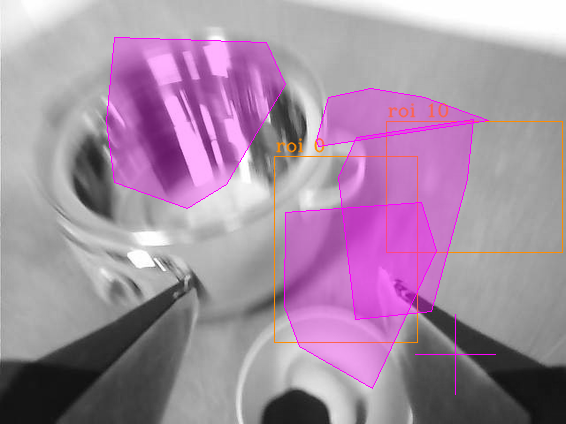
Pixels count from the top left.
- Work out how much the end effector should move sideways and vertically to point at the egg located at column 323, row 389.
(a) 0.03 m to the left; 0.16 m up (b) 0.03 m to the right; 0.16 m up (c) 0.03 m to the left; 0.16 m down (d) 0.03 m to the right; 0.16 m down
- d
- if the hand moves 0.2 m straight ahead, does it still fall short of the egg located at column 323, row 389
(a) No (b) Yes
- a
